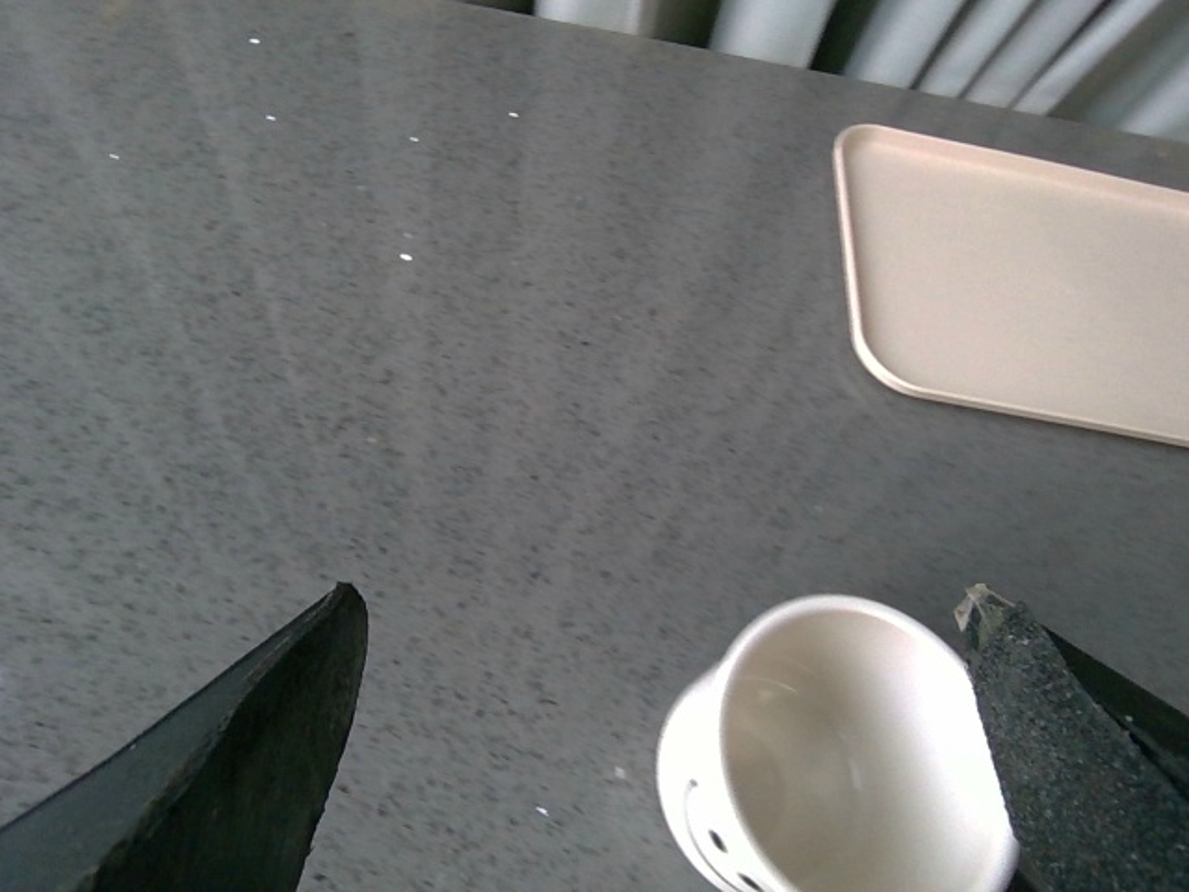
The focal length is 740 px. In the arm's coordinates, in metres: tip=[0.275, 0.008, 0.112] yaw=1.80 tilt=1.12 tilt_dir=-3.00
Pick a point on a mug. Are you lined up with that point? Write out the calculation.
Mug: at (836, 772)
Going straight down, the gripper lands at: (511, 819)
Gap right in the image ≈ 0.124 m
Gap up in the image ≈ 0.019 m
Image right, in the arm's axes = (cos(yaw), sin(yaw)) = (cos(1.80), sin(1.80)) = (-0.227, 0.974)
Image up, in the arm's axes = (-sin(yaw), cos(yaw)) = (-0.974, -0.227)
Move = gap right × image right + gap up × image up = 0.124 × (-0.227, 0.974) + 0.019 × (-0.974, -0.227) = (-0.047, 0.116) m
Target = tip + move = (0.275, 0.008) + (-0.047, 0.116) = (0.228, 0.124) m
Length of the move = √((-0.047)² + 0.116²) = 0.125 m
Lined up (within 0.02 m)? 0.125 ≥ 0.02, so no
